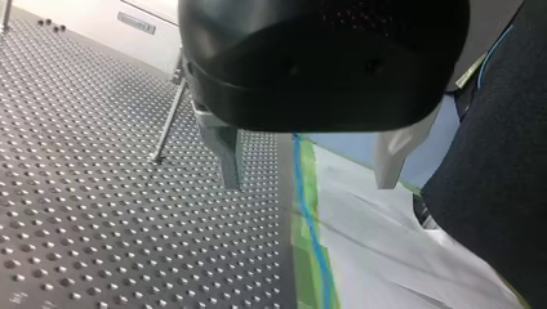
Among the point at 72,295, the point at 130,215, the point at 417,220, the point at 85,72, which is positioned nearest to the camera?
the point at 72,295

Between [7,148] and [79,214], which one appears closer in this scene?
[79,214]

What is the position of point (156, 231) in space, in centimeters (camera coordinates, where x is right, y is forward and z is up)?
(-11.8, 38.3, -6.3)

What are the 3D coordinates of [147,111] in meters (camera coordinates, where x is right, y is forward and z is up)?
(-0.207, 0.626, 0.088)

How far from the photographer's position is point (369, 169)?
916 millimetres

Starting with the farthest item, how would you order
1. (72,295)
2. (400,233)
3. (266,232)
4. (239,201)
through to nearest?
(400,233), (239,201), (266,232), (72,295)

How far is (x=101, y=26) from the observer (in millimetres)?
1237

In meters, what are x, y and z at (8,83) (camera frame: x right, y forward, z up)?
(-0.349, 0.507, 0.109)

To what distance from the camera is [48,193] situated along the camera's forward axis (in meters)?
0.362

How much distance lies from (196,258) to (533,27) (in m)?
0.778

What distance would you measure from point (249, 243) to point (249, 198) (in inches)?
3.99

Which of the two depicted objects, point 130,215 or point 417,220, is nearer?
point 130,215

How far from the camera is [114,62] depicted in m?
0.765

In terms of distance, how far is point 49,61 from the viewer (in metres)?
0.630

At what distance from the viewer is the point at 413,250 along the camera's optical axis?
653 millimetres

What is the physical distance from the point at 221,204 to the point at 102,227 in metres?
0.153

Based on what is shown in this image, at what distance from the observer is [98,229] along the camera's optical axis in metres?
0.351

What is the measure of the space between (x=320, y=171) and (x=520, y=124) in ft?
1.211

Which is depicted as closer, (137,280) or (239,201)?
(137,280)

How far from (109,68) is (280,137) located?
0.349 metres

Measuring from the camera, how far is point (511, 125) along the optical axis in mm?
725

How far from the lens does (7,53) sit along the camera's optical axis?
0.581m

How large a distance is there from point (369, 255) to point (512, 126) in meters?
0.401
